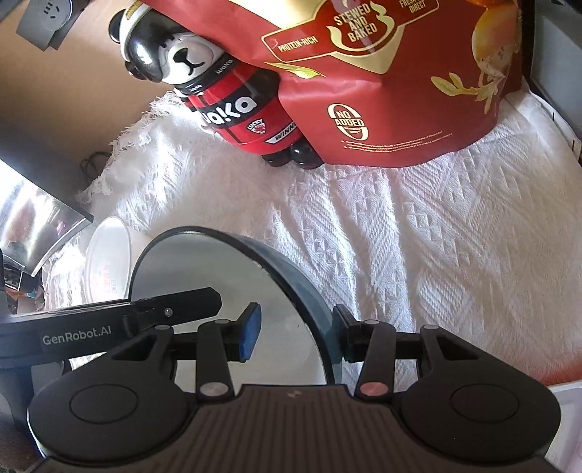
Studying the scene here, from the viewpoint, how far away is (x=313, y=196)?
10.69 inches

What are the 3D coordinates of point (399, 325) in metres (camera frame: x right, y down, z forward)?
(0.084, 0.064, 0.198)

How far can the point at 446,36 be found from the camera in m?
0.11

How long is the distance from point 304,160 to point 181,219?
186 millimetres

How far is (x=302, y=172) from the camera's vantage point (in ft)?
0.94

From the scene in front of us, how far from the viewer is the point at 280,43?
125mm

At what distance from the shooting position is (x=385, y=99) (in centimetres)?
15.0

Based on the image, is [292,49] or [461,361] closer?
[461,361]

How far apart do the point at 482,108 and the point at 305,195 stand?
0.19 m

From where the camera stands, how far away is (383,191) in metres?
0.24

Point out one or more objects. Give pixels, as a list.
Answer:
- dark panel [36, 218]

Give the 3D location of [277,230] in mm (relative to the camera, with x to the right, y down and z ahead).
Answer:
(-18, -15, 278)

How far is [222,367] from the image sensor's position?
0.07 m

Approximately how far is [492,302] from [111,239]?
45.5 cm

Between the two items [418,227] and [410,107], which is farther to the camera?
[418,227]

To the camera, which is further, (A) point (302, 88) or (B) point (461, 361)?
(A) point (302, 88)

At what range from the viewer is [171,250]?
13.7 cm

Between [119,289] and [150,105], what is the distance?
0.28m
